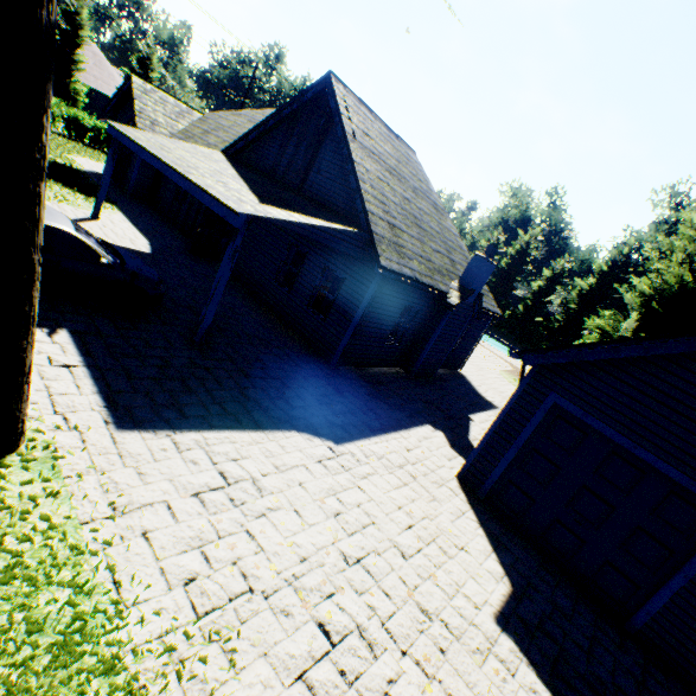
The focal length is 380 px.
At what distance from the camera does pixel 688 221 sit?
103 ft

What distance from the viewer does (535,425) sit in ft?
26.8

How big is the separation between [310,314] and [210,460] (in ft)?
23.8

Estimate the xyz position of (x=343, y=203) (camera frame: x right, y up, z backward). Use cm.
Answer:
(-15, 459, -1195)

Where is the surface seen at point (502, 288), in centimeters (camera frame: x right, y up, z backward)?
(2153, 833, -5244)

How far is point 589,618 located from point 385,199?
1142cm

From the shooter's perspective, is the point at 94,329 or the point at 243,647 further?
the point at 94,329

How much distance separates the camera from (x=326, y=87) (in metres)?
12.1

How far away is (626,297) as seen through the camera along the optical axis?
3808 centimetres

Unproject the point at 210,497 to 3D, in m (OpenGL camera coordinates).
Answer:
(-1.92, -2.08, -5.37)

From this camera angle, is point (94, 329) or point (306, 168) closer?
point (94, 329)

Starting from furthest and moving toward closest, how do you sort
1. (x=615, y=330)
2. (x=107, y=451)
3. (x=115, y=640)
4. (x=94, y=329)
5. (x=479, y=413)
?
(x=615, y=330)
(x=479, y=413)
(x=94, y=329)
(x=107, y=451)
(x=115, y=640)

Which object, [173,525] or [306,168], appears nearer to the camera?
[173,525]

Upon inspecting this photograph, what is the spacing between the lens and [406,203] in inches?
528

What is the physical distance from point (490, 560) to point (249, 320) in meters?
9.00

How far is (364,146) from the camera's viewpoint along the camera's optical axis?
1214cm

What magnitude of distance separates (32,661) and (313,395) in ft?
22.1

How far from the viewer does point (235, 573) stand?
15.0ft

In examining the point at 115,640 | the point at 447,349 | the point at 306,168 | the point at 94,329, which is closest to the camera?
the point at 115,640

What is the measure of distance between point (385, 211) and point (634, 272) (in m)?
48.8

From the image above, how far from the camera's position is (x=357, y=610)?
192 inches

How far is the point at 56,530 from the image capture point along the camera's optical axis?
4070 mm

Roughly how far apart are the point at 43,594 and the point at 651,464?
29.7 feet
